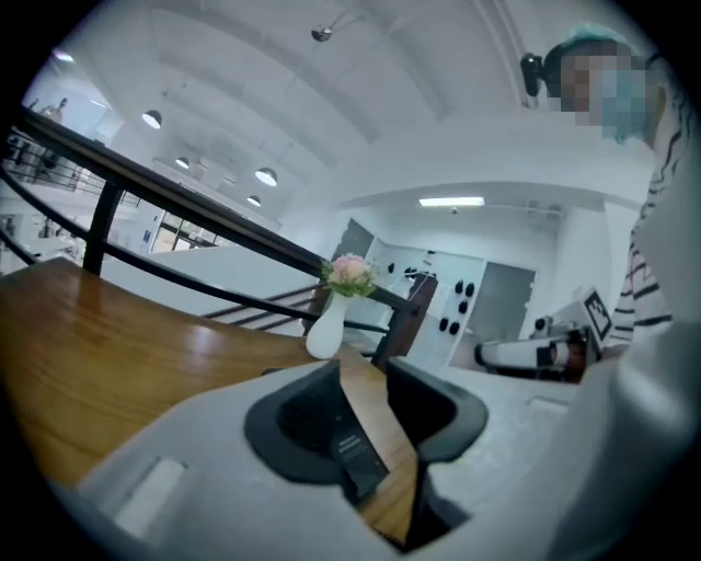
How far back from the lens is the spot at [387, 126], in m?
2.55 metres
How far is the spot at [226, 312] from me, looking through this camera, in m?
1.52 metres
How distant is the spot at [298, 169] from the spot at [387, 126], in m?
2.92 metres
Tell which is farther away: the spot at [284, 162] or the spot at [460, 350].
the spot at [284, 162]
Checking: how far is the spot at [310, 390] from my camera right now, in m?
0.07 metres
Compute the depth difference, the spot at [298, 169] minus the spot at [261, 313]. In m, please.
2.34 metres
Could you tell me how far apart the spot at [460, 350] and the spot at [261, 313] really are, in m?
3.38 metres
